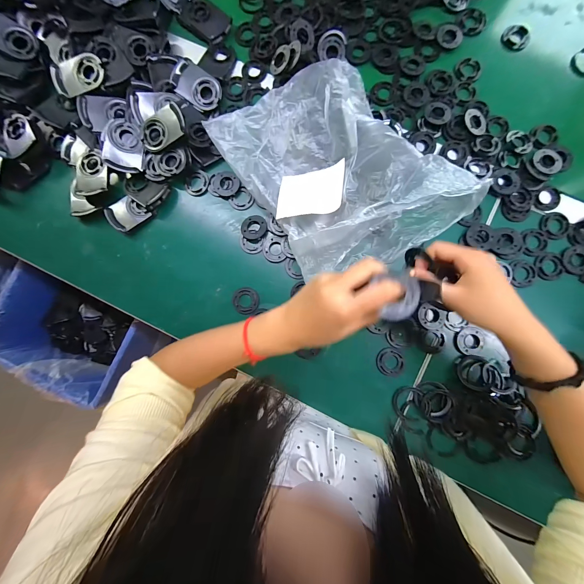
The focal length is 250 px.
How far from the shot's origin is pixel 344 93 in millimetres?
372

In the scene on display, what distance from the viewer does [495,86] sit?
1.414 ft

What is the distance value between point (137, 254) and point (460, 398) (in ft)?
1.892

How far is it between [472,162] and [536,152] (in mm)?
101

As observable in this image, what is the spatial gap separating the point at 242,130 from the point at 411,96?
297 millimetres

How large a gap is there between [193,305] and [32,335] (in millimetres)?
759

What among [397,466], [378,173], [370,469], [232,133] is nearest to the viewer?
[397,466]

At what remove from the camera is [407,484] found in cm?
23.3

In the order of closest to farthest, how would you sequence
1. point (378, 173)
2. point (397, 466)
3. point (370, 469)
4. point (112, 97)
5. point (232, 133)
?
point (397, 466) → point (370, 469) → point (378, 173) → point (232, 133) → point (112, 97)

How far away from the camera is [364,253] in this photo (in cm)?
37.9

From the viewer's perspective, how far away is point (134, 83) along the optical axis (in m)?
0.425

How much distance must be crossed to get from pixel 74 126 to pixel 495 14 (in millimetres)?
761

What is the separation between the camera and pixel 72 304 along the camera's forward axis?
2.813 feet

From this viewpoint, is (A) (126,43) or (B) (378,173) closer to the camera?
(B) (378,173)

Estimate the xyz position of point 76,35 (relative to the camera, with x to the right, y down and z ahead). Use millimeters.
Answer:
(-358, -427, 422)

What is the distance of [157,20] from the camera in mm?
447

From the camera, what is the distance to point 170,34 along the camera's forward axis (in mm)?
460

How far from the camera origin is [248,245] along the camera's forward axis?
0.430m

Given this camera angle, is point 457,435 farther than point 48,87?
No

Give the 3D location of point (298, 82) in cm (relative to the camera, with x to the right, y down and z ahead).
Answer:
(0.9, -31.4, 37.9)

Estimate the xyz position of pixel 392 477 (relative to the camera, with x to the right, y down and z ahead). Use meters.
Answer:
(0.096, 0.176, 0.241)

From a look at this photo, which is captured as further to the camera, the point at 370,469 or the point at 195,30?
the point at 195,30

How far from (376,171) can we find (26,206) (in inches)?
23.45
